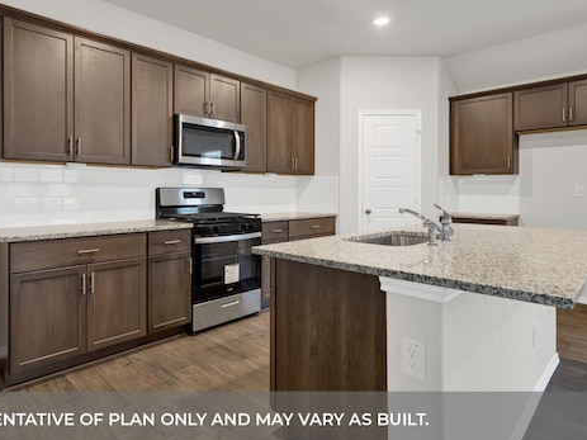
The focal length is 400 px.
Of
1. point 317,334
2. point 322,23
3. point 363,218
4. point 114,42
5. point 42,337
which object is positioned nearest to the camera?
point 317,334

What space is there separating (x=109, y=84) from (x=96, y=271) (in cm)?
136

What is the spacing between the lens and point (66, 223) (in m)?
2.85

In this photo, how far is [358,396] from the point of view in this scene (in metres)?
1.56

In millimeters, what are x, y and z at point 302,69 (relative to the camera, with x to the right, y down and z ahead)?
(94, -1839, 4960)

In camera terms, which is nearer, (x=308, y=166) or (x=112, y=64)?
(x=112, y=64)

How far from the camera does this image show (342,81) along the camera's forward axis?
4599 millimetres

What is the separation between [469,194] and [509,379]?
12.0ft

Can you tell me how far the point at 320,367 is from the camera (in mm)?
1699

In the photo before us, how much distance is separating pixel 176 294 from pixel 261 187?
1.91m

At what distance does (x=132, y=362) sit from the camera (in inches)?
102

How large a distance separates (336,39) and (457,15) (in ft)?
3.53

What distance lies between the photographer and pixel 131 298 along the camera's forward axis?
2676 mm

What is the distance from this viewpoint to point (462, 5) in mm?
3486

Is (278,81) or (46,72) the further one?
(278,81)

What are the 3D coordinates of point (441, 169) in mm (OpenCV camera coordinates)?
(1653, -574, 4786)

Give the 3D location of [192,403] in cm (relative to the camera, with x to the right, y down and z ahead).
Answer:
(-55, 98, 212)

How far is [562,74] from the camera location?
4510 mm

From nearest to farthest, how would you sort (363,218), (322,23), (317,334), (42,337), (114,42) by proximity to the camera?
1. (317,334)
2. (42,337)
3. (114,42)
4. (322,23)
5. (363,218)

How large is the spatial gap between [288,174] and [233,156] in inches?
37.1

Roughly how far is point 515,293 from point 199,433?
152 centimetres

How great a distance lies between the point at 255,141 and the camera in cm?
408

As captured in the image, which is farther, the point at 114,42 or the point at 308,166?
the point at 308,166
